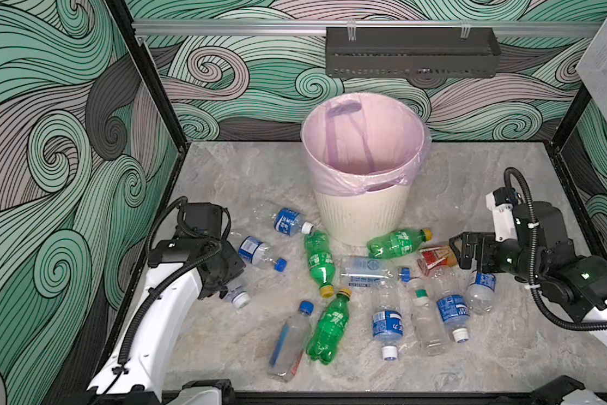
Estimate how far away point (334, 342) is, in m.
0.82
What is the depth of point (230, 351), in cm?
83.9
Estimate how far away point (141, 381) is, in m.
0.41
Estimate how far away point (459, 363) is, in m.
0.82
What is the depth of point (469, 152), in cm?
121.7
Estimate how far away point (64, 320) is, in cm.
77.7
